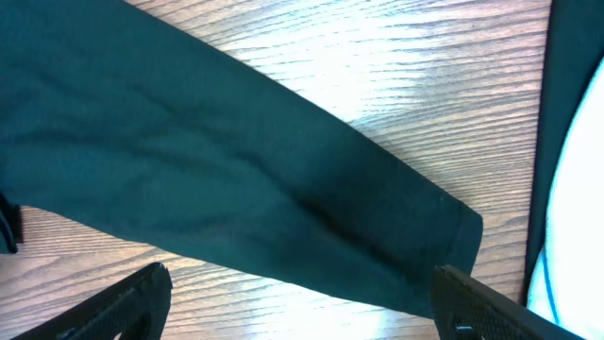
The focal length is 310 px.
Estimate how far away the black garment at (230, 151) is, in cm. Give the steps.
True span: about 17.0 cm
Endpoints: (197, 257), (256, 72)
Span in the image = sqrt((256 - 197)^2 + (257 - 72)^2) = 194 px
Distance from the camera = focal length * true span / span in the image = 310 * 17.0 / 194 = 27.2 cm
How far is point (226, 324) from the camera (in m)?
0.289
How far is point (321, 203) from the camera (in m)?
0.253
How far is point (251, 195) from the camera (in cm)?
26.0
